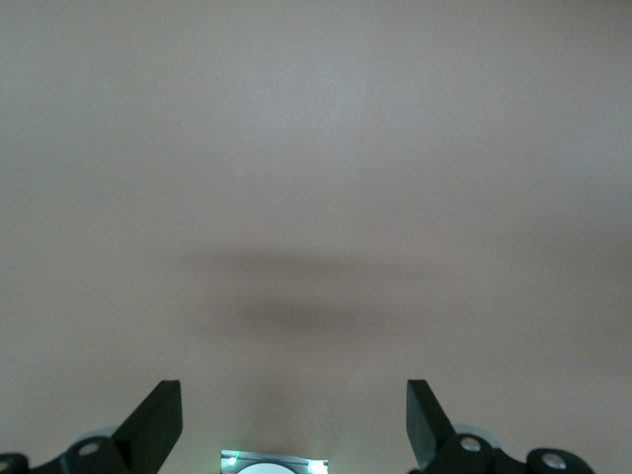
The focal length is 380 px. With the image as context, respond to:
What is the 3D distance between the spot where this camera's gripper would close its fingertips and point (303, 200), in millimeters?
446

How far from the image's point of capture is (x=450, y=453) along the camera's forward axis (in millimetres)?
101

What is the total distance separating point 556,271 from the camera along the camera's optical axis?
60.9cm

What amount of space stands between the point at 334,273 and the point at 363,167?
0.172m

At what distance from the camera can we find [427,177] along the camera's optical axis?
0.583 metres

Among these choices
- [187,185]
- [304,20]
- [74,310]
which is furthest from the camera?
[74,310]

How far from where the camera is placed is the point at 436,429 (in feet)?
0.375

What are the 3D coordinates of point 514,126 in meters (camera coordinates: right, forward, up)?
(0.292, 0.567, 0.171)

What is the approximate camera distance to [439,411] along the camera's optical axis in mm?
123

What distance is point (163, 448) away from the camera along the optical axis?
134 mm

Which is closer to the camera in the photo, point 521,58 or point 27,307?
point 521,58

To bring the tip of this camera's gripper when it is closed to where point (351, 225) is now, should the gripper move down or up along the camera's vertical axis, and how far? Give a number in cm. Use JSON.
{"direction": "up", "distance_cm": 8.7}

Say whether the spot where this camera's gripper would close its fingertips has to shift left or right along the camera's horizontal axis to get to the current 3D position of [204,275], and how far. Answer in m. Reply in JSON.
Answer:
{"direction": "left", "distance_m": 0.174}

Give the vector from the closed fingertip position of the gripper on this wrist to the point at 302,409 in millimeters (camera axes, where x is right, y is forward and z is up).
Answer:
(-18, 498, -229)

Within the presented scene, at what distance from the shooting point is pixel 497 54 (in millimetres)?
547

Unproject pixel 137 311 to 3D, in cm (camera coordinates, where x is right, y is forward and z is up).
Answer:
(-30.0, 63.1, -11.6)

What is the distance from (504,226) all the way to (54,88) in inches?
28.07

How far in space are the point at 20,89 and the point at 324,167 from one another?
1.531 ft

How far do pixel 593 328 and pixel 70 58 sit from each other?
0.919 metres

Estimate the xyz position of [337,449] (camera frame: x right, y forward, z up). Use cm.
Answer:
(3.2, 67.7, -37.1)

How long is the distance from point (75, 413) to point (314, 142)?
2.055 feet

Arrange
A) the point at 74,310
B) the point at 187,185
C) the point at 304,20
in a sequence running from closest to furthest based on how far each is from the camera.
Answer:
the point at 304,20, the point at 187,185, the point at 74,310

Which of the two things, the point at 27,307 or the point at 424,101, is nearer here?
the point at 424,101

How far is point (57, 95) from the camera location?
0.566 meters

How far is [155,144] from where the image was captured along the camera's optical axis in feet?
1.897

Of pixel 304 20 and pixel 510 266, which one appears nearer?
pixel 304 20

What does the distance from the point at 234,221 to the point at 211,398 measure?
0.314 meters
